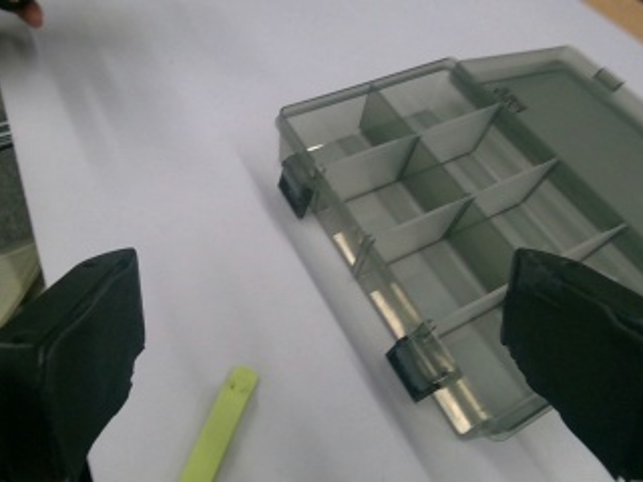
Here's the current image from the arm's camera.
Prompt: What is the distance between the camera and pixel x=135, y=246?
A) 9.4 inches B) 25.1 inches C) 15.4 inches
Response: A)

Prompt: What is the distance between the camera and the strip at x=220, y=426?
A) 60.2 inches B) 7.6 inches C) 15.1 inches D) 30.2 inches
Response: B)

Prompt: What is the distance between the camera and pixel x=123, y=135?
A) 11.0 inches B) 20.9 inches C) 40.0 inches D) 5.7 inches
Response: A)

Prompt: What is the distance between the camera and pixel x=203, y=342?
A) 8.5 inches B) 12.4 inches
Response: A)

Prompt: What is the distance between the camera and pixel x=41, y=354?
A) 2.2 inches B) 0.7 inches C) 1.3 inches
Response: A)

